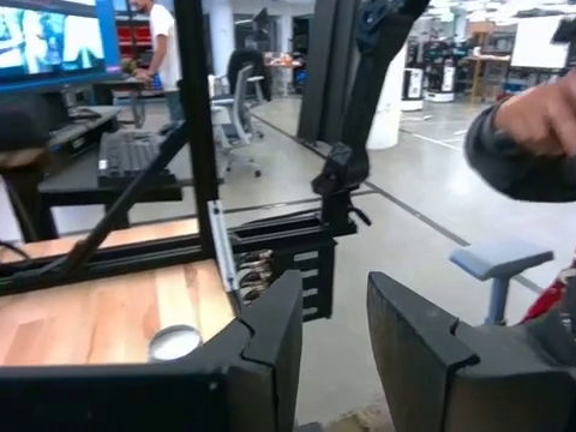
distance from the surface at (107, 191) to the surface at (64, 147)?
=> 10.4 inches
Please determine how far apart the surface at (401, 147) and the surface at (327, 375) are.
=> 150.8 inches
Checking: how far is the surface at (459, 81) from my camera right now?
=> 212.8 inches
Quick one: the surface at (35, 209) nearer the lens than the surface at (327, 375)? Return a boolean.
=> true
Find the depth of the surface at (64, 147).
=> 38.4 inches
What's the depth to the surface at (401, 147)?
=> 188.9 inches
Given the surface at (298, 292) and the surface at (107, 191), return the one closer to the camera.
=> the surface at (298, 292)
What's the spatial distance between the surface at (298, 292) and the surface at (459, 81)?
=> 242.2 inches
